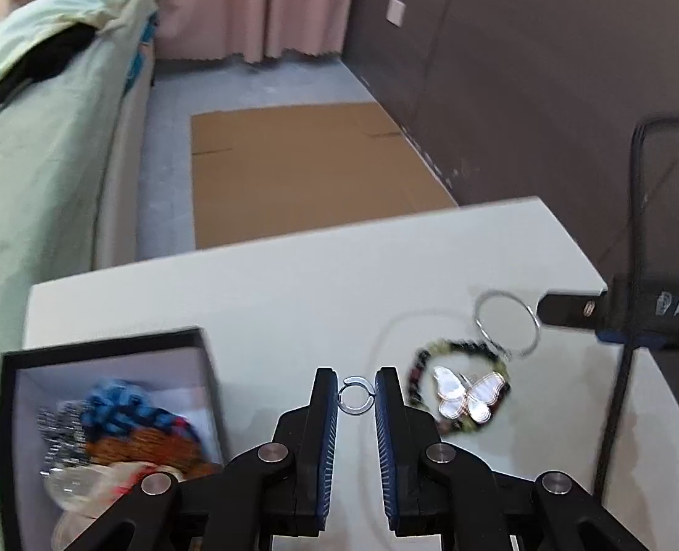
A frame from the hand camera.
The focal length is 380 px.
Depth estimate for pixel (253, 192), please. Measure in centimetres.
Estimated at 93.3 cm.
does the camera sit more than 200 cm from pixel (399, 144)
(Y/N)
N
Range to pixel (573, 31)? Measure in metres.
About 0.514 m from the camera.
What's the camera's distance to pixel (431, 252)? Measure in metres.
I'd say 0.270 m.
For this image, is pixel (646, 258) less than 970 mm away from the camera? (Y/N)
Y
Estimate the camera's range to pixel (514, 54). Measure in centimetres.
Pixel (514, 54) sits about 67.7 cm away.
